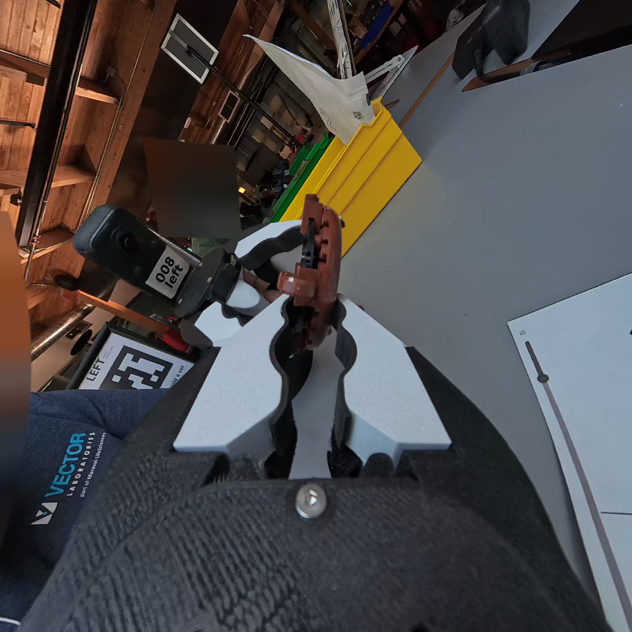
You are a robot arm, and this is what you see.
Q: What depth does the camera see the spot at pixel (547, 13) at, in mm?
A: about 309 mm
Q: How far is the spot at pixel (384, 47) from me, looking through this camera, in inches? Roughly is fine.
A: about 127 in
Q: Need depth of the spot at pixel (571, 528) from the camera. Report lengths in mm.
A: about 106 mm
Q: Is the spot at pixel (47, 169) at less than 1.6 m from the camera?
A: no
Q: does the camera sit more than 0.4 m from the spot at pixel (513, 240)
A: no
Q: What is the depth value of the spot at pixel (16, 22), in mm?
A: about 2442 mm
